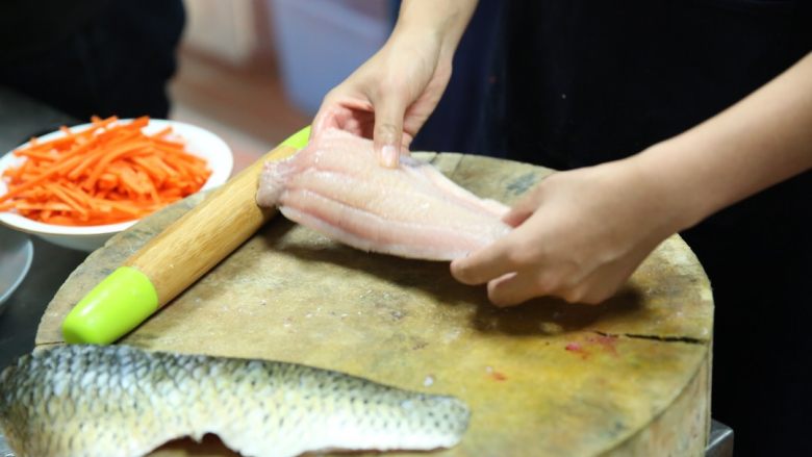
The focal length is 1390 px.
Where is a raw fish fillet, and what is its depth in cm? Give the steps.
Pixel: (378, 200)
Edges: (263, 171), (505, 233)
Size in the image = sqrt((505 - 263)^2 + (233 - 171)^2) = 250 px
Physical size ≈ 20.9 cm
Distance from the camera = focal length * physical size / size in the image = 1390 * 20.9 / 250 = 116.2 cm
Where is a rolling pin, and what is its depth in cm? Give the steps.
Pixel: (175, 256)
Edges: (67, 341), (308, 135)
Size in the image = sqrt((308 - 67)^2 + (341 - 135)^2) = 317 px
Physical size ≈ 26.1 cm
Distance from the camera = focal length * physical size / size in the image = 1390 * 26.1 / 317 = 114.4 cm
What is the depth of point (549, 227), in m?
1.020
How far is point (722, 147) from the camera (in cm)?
99.9
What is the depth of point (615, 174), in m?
1.008
